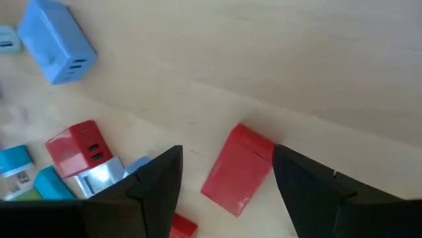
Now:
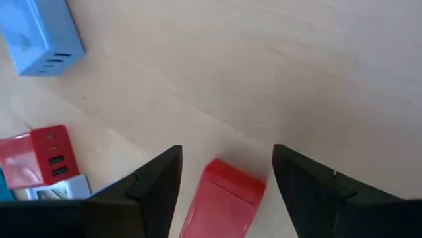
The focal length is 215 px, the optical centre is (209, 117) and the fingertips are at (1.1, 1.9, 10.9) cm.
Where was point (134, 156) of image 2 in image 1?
[156, 134]
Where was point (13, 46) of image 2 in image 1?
[42, 61]
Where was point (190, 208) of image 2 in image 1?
[213, 166]
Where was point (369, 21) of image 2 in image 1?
out of view
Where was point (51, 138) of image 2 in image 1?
[84, 131]
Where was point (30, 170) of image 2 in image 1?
[75, 159]
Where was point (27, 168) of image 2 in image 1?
[72, 158]
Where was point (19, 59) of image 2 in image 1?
[48, 71]
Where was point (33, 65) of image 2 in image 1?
[60, 74]
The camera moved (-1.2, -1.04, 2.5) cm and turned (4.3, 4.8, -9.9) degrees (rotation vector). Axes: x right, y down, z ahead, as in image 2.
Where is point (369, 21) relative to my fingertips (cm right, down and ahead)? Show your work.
In image 1: out of view, so can't triangulate
Estimated depth ~ 9.3 cm
Right of the camera = (x - centre x) * depth / focal length = (369 - 209) * 9.3 / 215 = 6.9 cm
Down from the camera = (y - centre y) * depth / focal length = (21 - 117) * 9.3 / 215 = -4.2 cm
Offset = (right, down, depth) - fingertips = (6.9, -4.2, 9.3) - (1.1, 1.9, 10.9) = (5.8, -6.1, -1.6) cm
Between the fingers? no
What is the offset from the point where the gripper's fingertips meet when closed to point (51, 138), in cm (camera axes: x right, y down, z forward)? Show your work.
In image 1: (84, 131)
Lens distortion: small
Without the rotation = (84, 131) rotated by (-4.3, -4.8, 9.9) degrees = (56, 124)
Parallax in y = 124 - 138 = -14 px
Pixels from centre = 124 - 117 = 7 px
Depth = (focal length * move down - pixels from centre * move ahead) / parallax = (215 * (-1.04) - 7 * 2.5) / (-14) = (-223.6 - 17.5) / (-14) = -241.1 / (-14) = 17.2 cm
Right of the camera ~ -12.8 cm
Down from the camera ~ 1.7 cm
Offset = (right, down, depth) - fingertips = (-12.8, 1.7, 17.2) - (1.1, 1.9, 10.9) = (-13.9, -0.2, 6.3) cm
Between the fingers? no
